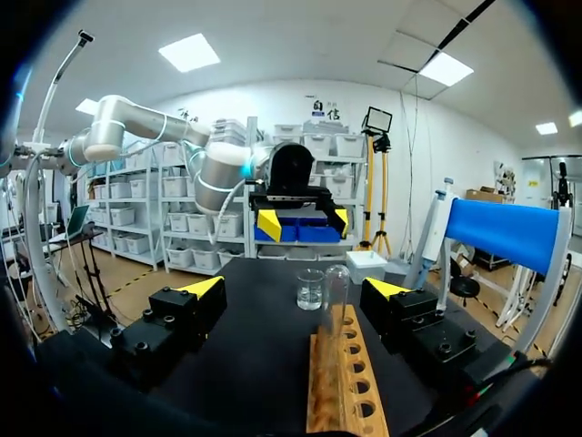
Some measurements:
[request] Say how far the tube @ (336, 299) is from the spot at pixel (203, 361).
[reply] about 0.26 m
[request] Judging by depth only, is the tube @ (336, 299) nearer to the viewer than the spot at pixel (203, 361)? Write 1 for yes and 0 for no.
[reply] 1
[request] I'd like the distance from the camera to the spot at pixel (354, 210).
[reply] about 2.28 m
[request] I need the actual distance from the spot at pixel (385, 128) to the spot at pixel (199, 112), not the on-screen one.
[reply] about 2.49 m
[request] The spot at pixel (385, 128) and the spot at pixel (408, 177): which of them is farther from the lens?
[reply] the spot at pixel (408, 177)
